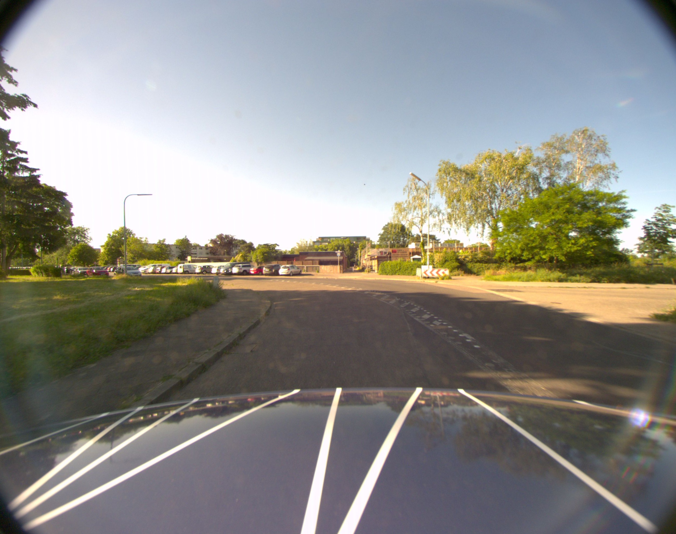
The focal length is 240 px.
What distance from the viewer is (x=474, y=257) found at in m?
23.9

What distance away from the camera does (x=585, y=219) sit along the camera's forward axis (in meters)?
13.5

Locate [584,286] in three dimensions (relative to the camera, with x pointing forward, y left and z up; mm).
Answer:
(13825, -14304, -953)

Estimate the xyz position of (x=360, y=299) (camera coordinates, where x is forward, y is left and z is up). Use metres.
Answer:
(10.14, -0.91, -1.30)

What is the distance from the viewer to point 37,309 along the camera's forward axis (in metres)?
7.60

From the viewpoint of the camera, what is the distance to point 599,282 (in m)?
15.0

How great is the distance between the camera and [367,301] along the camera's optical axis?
9856 mm

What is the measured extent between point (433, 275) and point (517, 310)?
16.3 meters

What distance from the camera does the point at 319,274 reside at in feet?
106

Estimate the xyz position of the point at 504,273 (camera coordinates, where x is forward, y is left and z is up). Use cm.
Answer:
(2230, -1555, -32)

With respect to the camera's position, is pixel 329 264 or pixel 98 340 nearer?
pixel 98 340

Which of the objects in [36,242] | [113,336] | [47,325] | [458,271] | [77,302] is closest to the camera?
[113,336]

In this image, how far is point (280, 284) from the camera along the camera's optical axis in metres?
18.7

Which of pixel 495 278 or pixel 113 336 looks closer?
pixel 113 336

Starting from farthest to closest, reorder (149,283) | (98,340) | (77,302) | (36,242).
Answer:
1. (36,242)
2. (149,283)
3. (77,302)
4. (98,340)

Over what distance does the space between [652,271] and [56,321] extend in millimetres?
29871

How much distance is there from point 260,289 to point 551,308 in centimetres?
1497

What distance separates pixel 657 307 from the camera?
324 inches

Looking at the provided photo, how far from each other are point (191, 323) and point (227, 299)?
14.4ft

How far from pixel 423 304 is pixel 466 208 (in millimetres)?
17072

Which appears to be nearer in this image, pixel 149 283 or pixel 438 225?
pixel 149 283

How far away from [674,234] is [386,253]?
2350 cm

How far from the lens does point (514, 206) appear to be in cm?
2036
